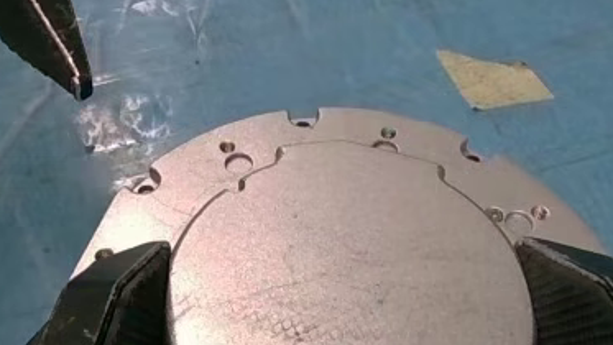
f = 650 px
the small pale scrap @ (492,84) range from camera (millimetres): 189
